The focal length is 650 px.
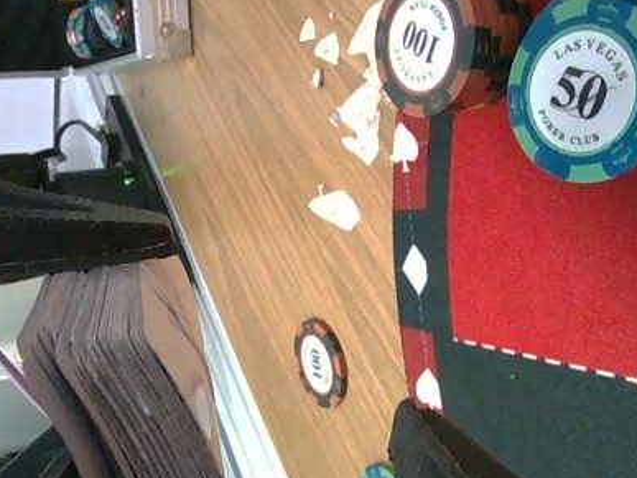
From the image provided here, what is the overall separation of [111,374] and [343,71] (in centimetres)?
19.3

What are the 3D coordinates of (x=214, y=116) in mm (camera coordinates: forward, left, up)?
(359, 59, 69)

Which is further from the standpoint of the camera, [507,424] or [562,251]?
[507,424]

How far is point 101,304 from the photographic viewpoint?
3.43 inches

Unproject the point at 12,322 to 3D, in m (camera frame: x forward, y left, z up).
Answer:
(0.848, 0.420, -0.115)

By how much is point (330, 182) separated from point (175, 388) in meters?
0.195

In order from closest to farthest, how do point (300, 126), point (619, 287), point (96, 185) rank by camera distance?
point (619, 287) → point (300, 126) → point (96, 185)

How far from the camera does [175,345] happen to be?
0.082 meters

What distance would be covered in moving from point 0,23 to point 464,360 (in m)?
0.455

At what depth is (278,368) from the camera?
0.334 meters

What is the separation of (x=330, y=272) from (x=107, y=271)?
6.88 inches

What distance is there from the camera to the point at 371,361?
260 millimetres

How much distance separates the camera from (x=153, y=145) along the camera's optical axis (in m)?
0.459

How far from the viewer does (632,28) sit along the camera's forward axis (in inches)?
5.25

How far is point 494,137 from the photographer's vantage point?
18.6cm

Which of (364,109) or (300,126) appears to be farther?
(300,126)

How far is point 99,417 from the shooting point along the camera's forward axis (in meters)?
0.073

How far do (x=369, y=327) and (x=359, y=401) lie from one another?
0.036m

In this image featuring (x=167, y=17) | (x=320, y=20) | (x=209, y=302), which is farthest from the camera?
(x=209, y=302)

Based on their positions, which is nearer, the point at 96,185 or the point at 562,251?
the point at 562,251

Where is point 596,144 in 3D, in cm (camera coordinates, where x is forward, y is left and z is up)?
(14.4, -5.9, 2.0)

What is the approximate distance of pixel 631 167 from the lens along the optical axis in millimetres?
139

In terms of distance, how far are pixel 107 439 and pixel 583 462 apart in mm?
144
